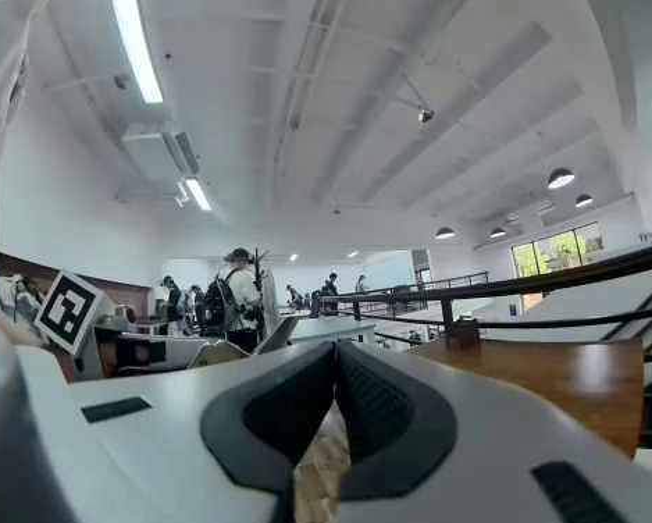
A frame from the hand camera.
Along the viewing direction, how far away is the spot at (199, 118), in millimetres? 2375 mm
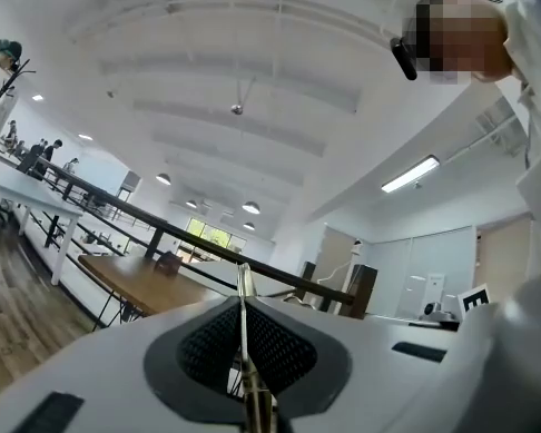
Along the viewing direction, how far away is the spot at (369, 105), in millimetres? 1899 mm
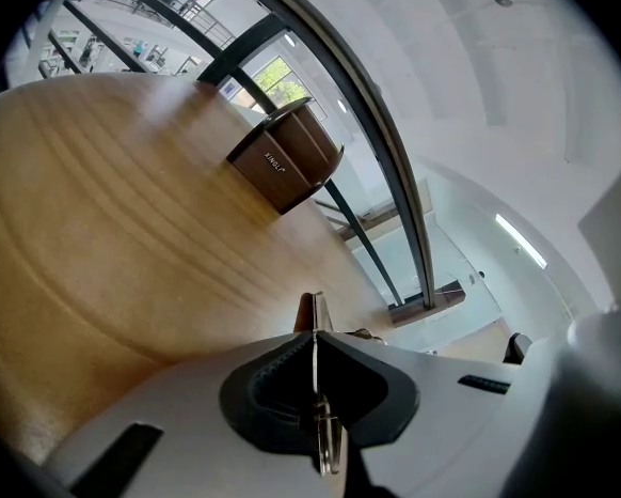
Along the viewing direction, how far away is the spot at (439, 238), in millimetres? 3114 mm
